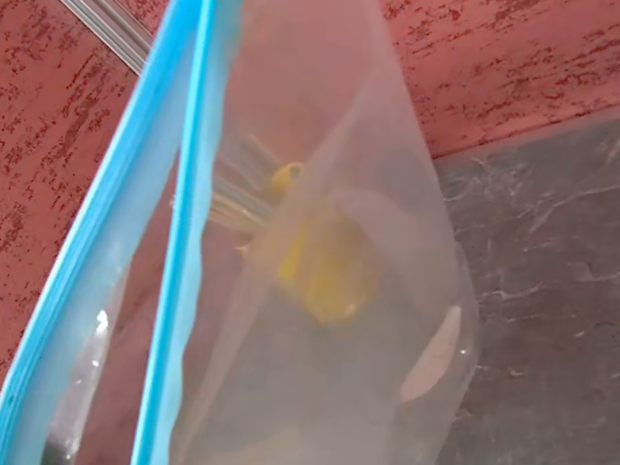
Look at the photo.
Operator: Does the surface at [92, 235] appear deeper in the image than the surface at [553, 83]? True or false?
Robot: false
Operator: So which is further, the surface at [601, 179] or the surface at [175, 89]? Answer in a sentence.
Robot: Out of the surface at [601, 179] and the surface at [175, 89], the one further from the camera is the surface at [601, 179].
Operator: Estimate the distance between the camera and the surface at [170, 36]. Use cm. Roughly is fine. Answer in a sentence.
Robot: The camera's distance to the surface at [170, 36] comes out to 9cm.
Operator: Tell me the distance from the viewpoint to the surface at [48, 154]. Use cm. Roughly is fine. Answer in a sentence.
Robot: The photo places the surface at [48, 154] at a depth of 69cm.
Operator: If you measured straight from the surface at [553, 83] to the surface at [601, 179] with a ruler, what would you get? Use cm. Roughly is fine. Answer in a sentence.
Robot: Between the surface at [553, 83] and the surface at [601, 179], the distance is 11cm.
